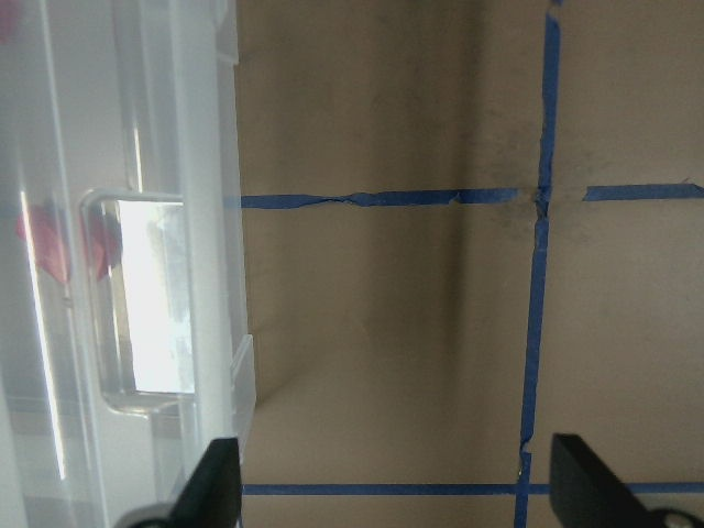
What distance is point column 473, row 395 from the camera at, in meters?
0.395m
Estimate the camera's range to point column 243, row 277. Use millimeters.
377mm
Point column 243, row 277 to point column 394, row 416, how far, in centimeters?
16.1cm
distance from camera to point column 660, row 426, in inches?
15.6in
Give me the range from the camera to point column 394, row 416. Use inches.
15.9in
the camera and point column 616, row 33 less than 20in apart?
yes
